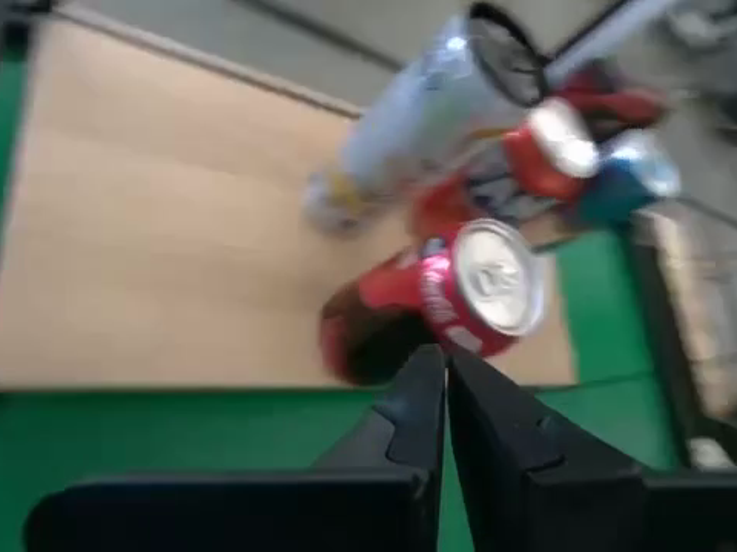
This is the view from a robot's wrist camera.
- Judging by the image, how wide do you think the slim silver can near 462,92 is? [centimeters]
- About 5.1 centimeters.
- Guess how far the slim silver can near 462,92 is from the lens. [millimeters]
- About 208 millimeters.
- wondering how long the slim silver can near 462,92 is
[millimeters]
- About 158 millimeters.
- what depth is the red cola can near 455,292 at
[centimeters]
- About 20.6 centimeters.
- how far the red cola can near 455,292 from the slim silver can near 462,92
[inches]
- About 3.3 inches.
